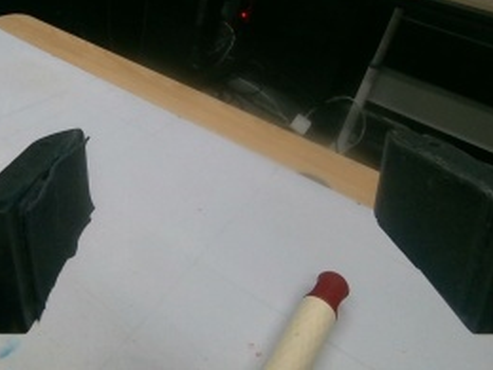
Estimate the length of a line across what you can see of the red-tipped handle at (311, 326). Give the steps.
True span: about 2.2 cm
Endpoints: (292, 316), (327, 335)
Span in the image = sqrt((327 - 292)^2 + (335 - 316)^2) = 40 px
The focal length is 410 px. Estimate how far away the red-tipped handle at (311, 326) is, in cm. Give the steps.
Distance = focal length * true span / span in the image = 410 * 2.2 / 40 = 22.6 cm
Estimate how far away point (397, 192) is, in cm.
9.2
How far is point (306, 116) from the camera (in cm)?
180.4
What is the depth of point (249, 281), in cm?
28.5
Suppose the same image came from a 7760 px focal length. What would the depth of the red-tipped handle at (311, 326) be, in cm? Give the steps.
Distance = focal length * true span / span in the image = 7760 * 2.2 / 40 = 426.8 cm
